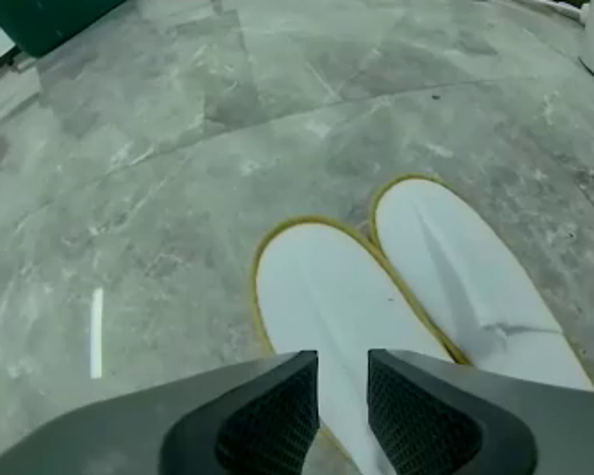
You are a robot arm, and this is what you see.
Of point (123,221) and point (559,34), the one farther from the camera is point (559,34).
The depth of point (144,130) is 35.5 centimeters.
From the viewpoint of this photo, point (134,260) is 24.8 centimeters away.
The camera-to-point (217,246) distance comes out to 24.0 centimeters.
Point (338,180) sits 25.6 centimeters from the camera.
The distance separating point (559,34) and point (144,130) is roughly 106.4 centimeters.
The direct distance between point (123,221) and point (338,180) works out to 23.3 centimeters.
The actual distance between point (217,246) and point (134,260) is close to 8.9 centimeters.
